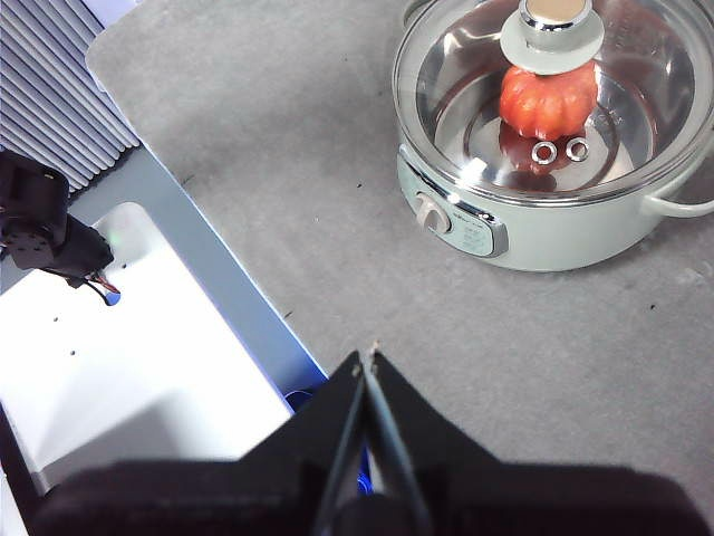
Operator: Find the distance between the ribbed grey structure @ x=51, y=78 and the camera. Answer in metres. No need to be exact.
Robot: 1.33
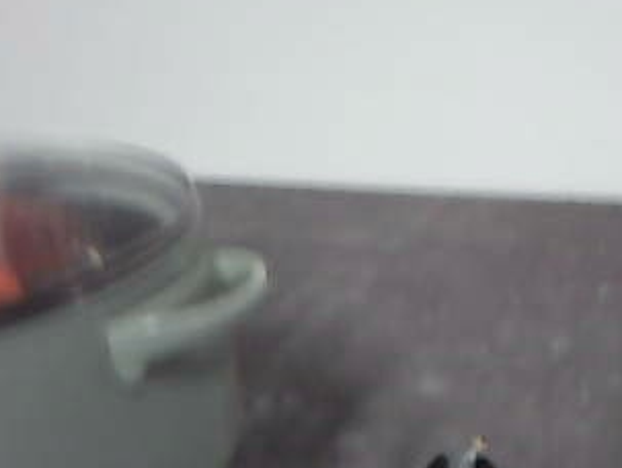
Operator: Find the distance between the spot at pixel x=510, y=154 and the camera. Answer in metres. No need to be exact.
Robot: 0.80
